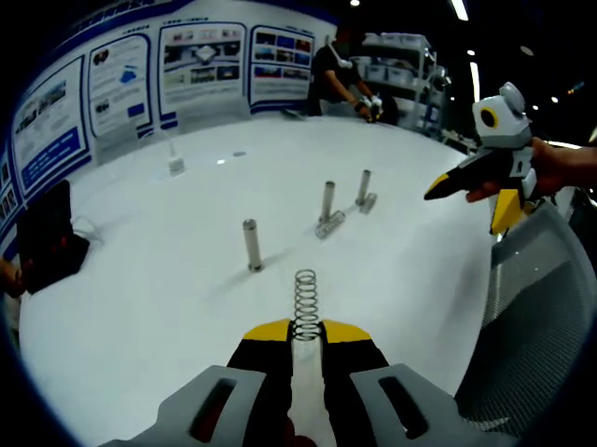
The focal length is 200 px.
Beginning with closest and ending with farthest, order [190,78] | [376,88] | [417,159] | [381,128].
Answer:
[417,159]
[381,128]
[190,78]
[376,88]

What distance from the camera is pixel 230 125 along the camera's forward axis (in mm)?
893

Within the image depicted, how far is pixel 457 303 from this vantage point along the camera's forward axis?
0.164m

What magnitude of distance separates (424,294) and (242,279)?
196 mm

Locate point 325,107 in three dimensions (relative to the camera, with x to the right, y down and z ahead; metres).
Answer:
(0.181, -0.933, 1.320)

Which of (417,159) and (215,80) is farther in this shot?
(215,80)

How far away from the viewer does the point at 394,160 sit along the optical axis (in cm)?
54.3

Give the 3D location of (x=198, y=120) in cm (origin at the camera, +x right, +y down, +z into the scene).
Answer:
(-53.5, -55.8, 81.3)

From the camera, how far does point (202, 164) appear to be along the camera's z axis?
1.398 ft

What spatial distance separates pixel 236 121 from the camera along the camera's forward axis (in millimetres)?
962

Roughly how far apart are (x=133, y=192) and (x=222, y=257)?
0.330 meters

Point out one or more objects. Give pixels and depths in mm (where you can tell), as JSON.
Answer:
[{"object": "bare pin", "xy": [250, 244], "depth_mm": 171}, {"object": "spring", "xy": [307, 293]}]

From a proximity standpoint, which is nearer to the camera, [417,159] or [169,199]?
[169,199]

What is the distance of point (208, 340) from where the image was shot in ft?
0.436

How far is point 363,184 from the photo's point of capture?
289mm

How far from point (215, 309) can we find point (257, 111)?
2.419 m

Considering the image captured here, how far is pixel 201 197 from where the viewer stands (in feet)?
0.992

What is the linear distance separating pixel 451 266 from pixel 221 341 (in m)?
0.282
